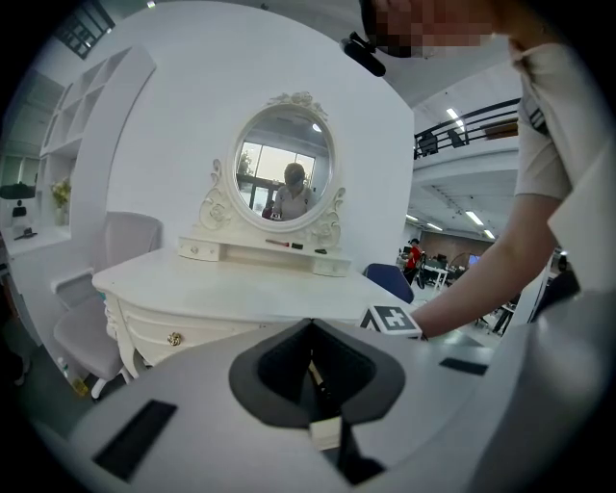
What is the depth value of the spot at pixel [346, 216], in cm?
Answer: 71.5 centimetres
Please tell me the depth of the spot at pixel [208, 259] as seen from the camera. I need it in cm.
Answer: 48.5 centimetres
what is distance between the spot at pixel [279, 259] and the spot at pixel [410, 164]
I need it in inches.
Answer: 41.0 inches
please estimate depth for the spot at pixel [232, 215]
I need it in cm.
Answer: 57.8 centimetres
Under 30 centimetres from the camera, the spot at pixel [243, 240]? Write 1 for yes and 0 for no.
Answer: 0
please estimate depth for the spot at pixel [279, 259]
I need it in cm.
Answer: 61.2 centimetres
